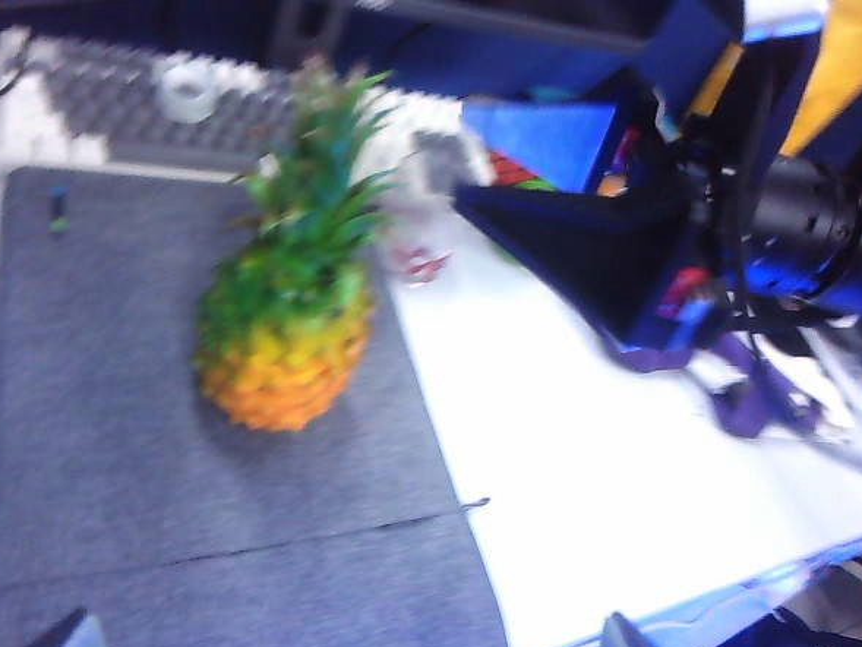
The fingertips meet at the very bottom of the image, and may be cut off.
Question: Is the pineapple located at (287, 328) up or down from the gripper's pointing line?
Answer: Down.

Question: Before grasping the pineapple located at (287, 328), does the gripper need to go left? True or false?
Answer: True.

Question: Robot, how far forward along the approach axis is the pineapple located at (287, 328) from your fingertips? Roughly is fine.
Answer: 10 inches.

